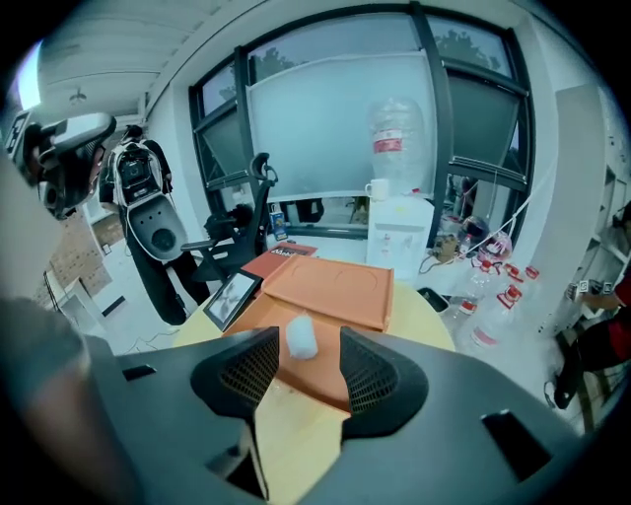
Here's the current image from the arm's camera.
From the camera, how far is the spot at x=322, y=309?

Around 9.3 inches.

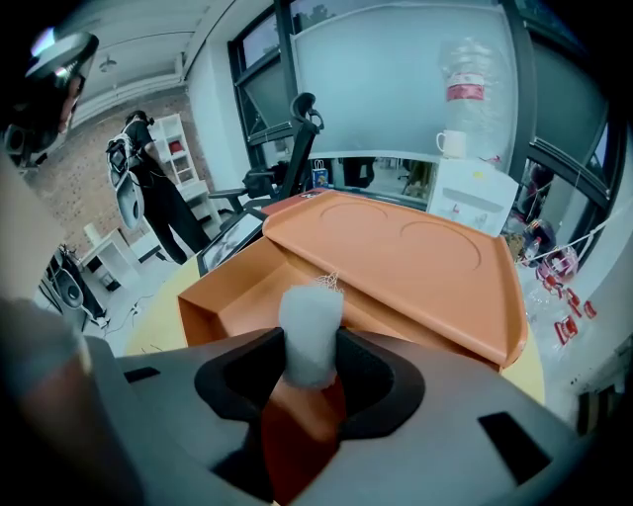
From the camera, how far is the spot at x=416, y=244?

Around 4.6 inches.

